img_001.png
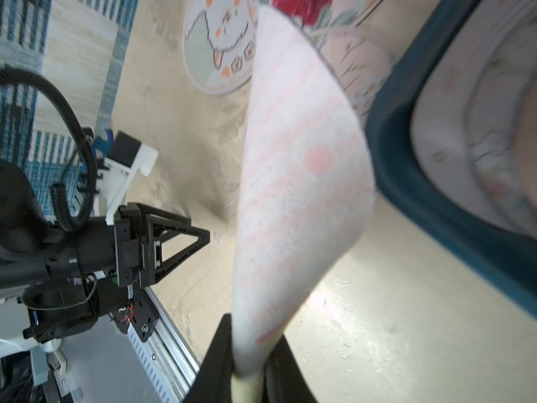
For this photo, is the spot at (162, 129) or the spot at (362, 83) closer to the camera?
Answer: The nearer one is the spot at (362, 83).
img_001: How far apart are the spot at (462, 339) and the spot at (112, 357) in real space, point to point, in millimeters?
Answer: It's about 623 millimetres.
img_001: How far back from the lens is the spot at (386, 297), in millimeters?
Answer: Its depth is about 219 millimetres.
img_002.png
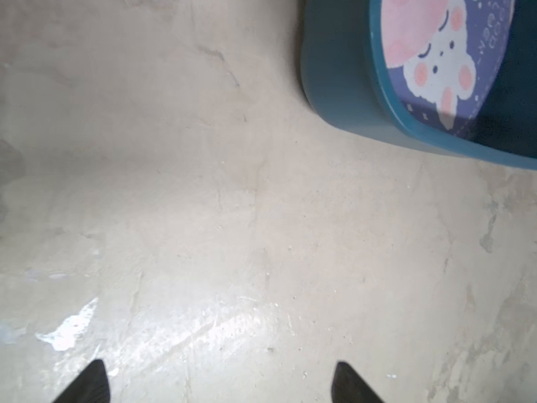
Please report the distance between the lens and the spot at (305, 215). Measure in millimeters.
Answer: Roughly 217 millimetres.
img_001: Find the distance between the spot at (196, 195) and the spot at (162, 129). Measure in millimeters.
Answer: 137 millimetres
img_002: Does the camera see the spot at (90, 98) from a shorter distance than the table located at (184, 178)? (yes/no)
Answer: yes
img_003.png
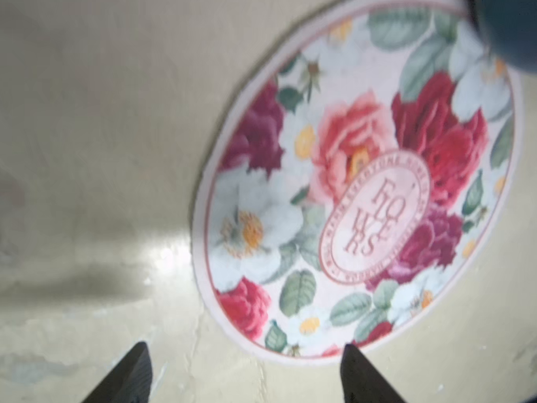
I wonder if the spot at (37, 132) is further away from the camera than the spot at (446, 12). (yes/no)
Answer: no
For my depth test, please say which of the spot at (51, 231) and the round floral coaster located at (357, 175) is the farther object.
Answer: The round floral coaster located at (357, 175) is the farther one.
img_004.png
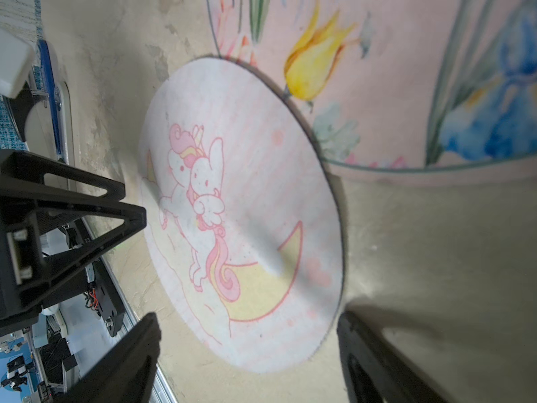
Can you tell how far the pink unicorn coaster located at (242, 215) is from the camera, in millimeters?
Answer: It's 127 millimetres away.
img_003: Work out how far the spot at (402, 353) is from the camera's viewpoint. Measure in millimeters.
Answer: Close to 188 millimetres.
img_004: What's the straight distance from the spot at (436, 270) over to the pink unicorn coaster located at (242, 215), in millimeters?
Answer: About 86 millimetres apart.
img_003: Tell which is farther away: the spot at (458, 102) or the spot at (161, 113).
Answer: The spot at (458, 102), by depth.
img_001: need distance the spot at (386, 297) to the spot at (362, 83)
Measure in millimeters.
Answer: My estimate is 188 millimetres.
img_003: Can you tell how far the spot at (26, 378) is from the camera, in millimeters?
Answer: I'd estimate 100 millimetres.
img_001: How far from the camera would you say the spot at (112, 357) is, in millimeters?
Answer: 479 millimetres or so.
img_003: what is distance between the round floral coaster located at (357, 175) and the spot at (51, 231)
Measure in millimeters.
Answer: Looks like 116 millimetres.
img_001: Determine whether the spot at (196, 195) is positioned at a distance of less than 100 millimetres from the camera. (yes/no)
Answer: no
